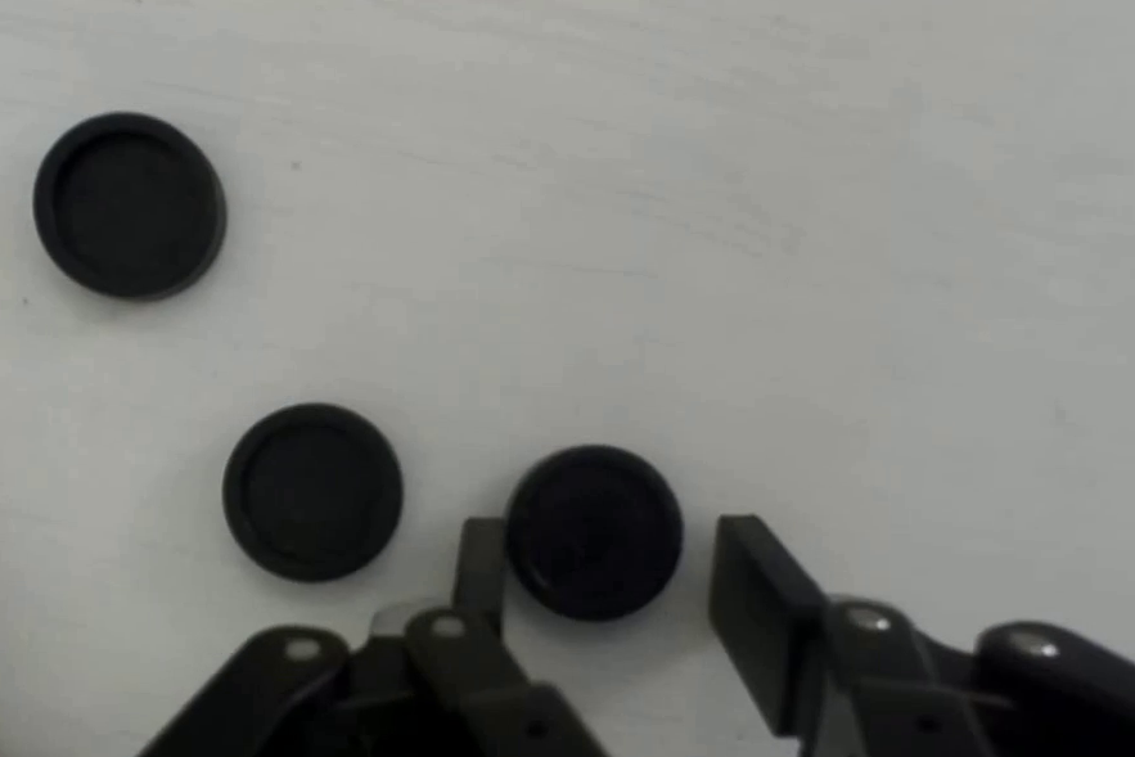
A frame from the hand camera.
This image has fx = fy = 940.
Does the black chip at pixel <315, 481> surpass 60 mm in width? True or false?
false

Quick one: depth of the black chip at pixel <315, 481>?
Maybe 168 mm.

